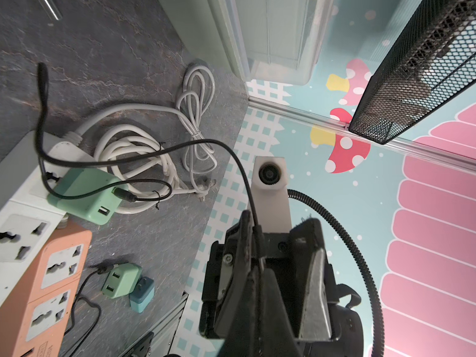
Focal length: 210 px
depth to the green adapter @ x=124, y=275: 32.4 cm
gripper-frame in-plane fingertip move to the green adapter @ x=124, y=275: Left 20.9 cm and down 20.1 cm
